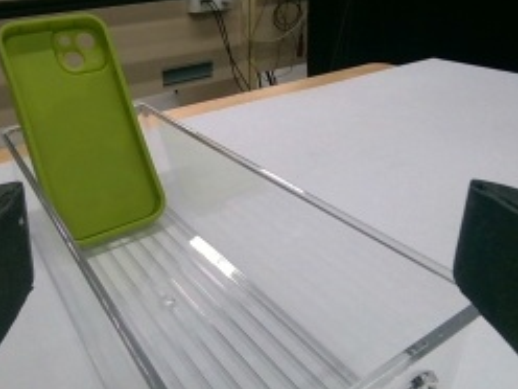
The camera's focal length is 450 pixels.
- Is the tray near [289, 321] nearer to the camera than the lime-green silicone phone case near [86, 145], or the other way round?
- The tray.
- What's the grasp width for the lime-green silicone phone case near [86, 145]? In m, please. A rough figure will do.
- Approx. 0.08 m.
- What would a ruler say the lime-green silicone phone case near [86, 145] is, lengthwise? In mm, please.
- Approx. 152 mm.
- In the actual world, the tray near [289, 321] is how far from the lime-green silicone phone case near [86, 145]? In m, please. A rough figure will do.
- Approx. 0.17 m.
